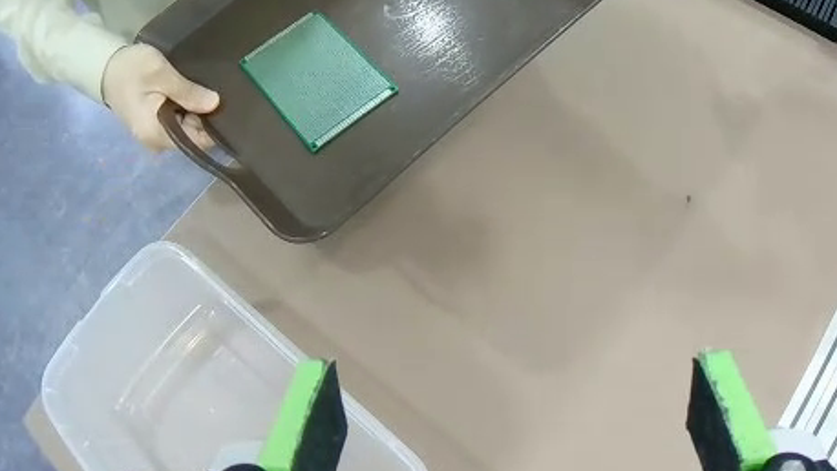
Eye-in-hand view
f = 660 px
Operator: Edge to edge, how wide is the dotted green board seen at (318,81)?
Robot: 86 mm.
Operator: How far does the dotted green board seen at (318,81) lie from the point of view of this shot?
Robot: 527 mm.
